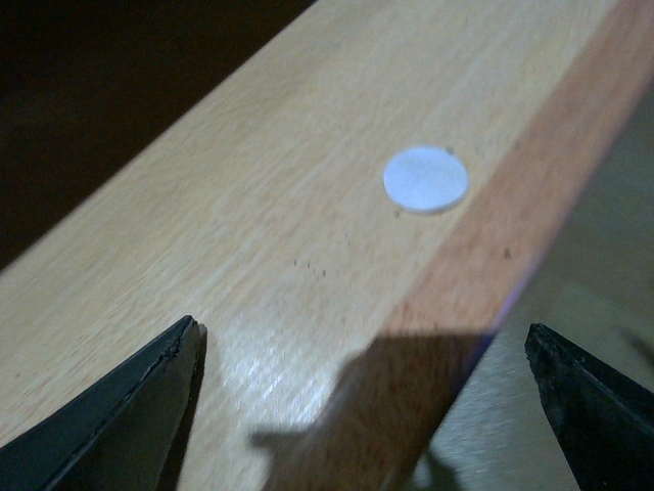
Prompt: From the fingertips, how far forward (along the gripper axis) is the flat white disc (inches)?
Response: 1.6

Prompt: How far is the flat white disc laterally from where the fingertips are (inches)? Use signs: + is right.
Response: +0.8

Prompt: In the camera's picture, would you move the gripper up or down to point at the flat white disc?
Response: up

